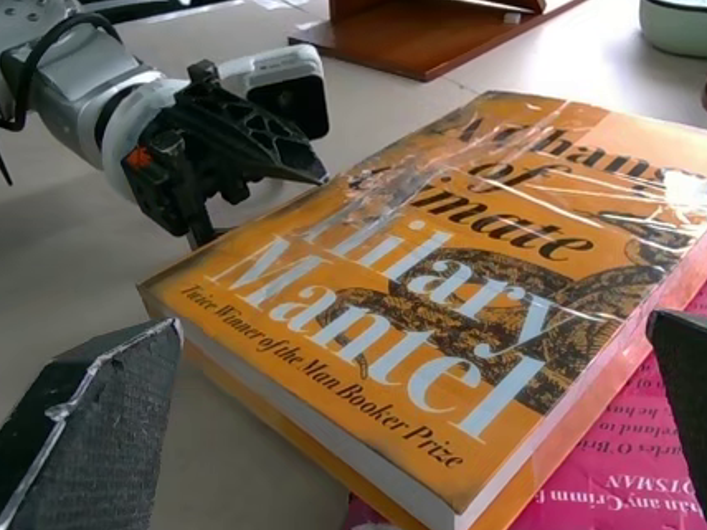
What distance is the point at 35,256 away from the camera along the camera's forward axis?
0.353m

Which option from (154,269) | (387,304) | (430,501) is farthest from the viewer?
(154,269)

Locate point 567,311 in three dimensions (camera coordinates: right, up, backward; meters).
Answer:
(0.068, -0.015, -0.206)

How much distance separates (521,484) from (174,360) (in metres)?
0.112

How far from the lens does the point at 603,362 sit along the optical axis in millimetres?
193

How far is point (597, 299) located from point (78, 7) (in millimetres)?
294

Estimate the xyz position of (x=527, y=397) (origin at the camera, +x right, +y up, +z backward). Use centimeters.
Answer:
(4.8, -3.6, -17.8)

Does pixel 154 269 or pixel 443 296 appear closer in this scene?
pixel 443 296

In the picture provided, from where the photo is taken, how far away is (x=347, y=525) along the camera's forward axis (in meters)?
0.202

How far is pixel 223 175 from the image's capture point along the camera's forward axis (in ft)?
0.894

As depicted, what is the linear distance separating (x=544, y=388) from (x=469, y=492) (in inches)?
1.59

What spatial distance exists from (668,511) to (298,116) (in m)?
0.231

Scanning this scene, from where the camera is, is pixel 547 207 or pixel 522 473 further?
pixel 547 207

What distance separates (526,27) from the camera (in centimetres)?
59.6

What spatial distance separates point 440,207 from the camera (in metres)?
0.265

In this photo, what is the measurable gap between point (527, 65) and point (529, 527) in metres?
0.440

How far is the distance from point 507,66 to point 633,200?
1.030 feet

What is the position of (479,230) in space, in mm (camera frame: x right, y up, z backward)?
(48, 13, -248)

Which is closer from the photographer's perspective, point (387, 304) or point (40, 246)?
point (387, 304)

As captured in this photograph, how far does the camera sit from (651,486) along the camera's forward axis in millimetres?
183

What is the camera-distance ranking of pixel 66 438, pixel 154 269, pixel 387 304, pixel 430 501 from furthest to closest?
pixel 154 269
pixel 387 304
pixel 430 501
pixel 66 438

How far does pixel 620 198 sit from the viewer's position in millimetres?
255

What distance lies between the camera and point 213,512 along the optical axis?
0.219m
